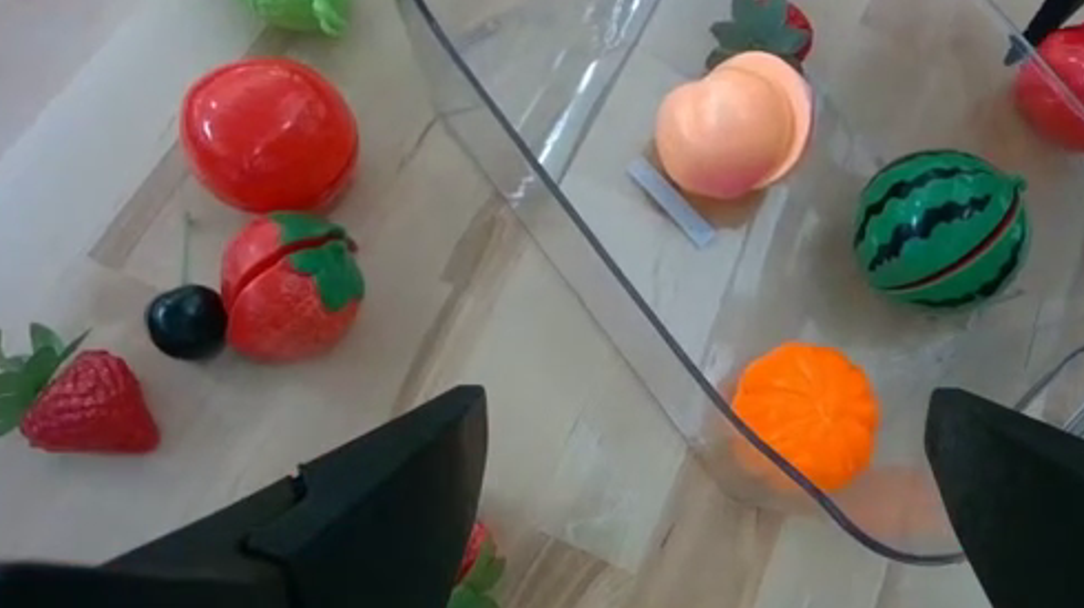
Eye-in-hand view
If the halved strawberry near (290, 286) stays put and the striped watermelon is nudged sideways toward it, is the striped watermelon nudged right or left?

left

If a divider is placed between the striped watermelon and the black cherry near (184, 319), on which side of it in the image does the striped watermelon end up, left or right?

right

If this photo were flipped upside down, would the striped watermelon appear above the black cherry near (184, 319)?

no

